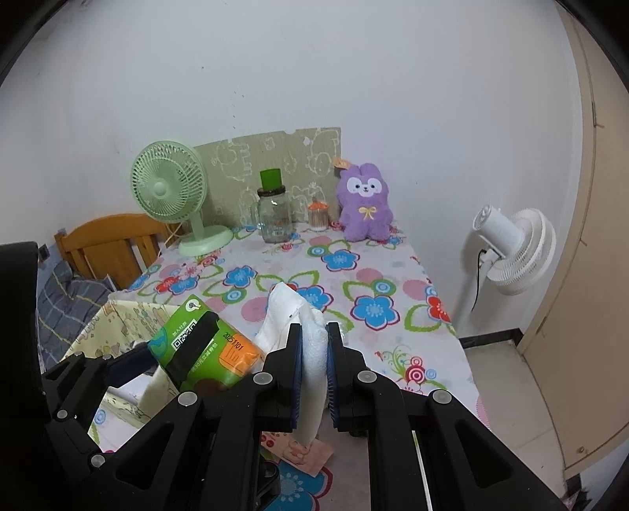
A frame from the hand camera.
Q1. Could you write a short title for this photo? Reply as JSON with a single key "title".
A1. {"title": "Gripper Holding a White Cloth Above a Floral Tabletop"}

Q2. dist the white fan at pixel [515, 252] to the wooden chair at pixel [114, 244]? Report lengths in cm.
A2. Close to 145.6 centimetres.

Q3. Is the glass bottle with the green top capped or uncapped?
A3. Capped

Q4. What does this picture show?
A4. A robot gripper holds a white cloth over a table with a floral cover, where a green fan, a glass bottle, a small jar and a purple plush toy sit near a white wall.

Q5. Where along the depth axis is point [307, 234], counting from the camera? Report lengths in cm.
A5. 66.0 centimetres or so.

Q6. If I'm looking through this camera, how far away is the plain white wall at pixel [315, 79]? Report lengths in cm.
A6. It's 51.0 centimetres away.

